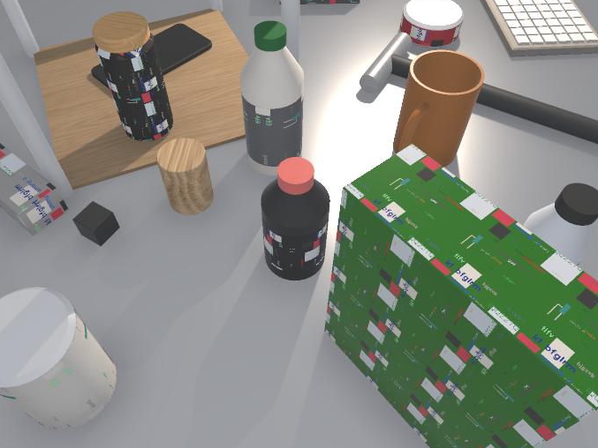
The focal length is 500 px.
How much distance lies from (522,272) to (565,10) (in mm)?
655

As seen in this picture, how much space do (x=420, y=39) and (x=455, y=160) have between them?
221mm

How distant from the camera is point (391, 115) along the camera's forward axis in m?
0.637

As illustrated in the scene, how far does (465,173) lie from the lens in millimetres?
579

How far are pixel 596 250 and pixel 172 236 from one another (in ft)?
1.414

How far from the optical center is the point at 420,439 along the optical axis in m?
0.405

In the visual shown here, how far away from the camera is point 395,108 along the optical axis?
64.5cm

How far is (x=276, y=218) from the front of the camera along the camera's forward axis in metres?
0.423

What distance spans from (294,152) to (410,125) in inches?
5.05

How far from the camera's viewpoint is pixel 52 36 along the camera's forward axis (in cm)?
73.4

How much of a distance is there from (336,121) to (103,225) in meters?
0.305

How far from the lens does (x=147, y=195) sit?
21.79 inches

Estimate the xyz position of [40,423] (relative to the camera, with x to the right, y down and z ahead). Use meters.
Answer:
(-0.208, 0.161, 0.397)

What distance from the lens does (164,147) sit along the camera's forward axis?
0.502 m

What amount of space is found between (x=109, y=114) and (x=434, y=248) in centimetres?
49.3

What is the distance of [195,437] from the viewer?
40.2 centimetres

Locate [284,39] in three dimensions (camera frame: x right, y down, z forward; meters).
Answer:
(-0.013, -0.170, 0.462)

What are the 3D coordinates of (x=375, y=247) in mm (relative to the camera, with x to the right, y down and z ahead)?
(46, 14, 305)
